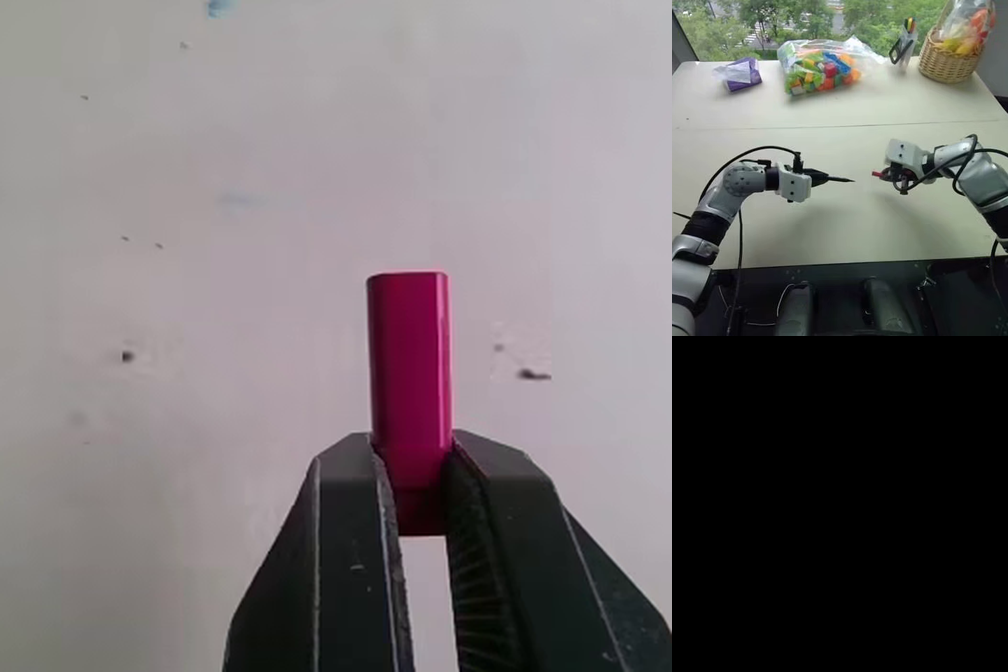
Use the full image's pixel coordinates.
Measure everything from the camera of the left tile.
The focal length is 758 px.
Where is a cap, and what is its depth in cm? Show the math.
Position in the image: (408, 374)
Endpoints: (407, 274), (413, 533)
Apparent size = √((413 − 407)² + (533 − 274)²) = 259 px
Physical size ≈ 3.2 cm
Distance = focal length × physical size ÷ apparent size = 758 × 3.2 ÷ 259 = 9.4 cm
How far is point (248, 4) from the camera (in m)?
0.146
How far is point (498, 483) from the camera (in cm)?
7.8
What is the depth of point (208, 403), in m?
0.131
